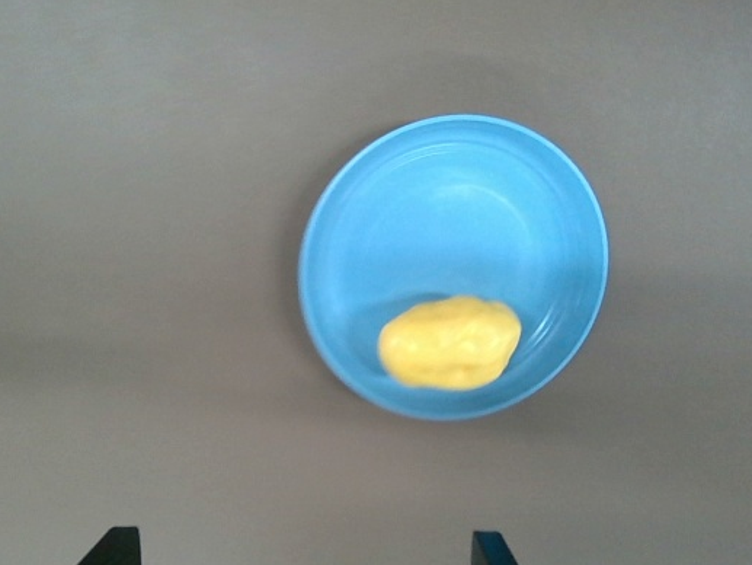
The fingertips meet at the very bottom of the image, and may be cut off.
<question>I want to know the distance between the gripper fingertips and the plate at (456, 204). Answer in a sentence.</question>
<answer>Distance is 10 inches.</answer>
